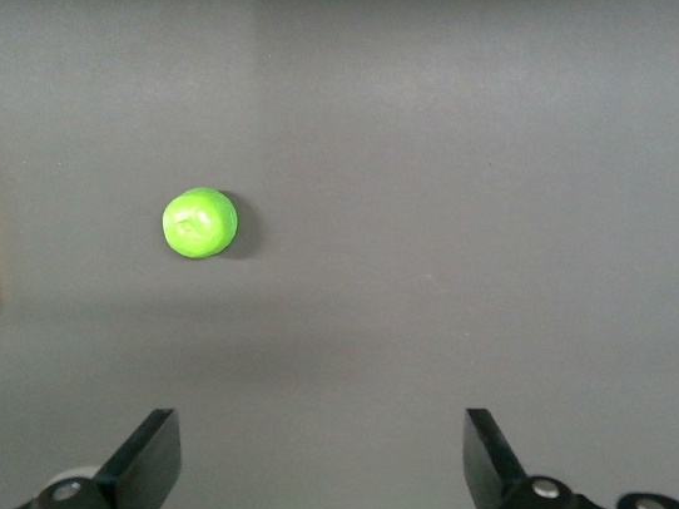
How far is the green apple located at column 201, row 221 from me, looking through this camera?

about 50.6 cm

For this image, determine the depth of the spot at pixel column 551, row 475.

about 62.0 cm

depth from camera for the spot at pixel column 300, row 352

about 60.1 cm

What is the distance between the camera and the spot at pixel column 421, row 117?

about 53.9 cm

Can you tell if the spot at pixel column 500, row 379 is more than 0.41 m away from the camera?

yes

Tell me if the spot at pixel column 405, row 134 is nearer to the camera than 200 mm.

no

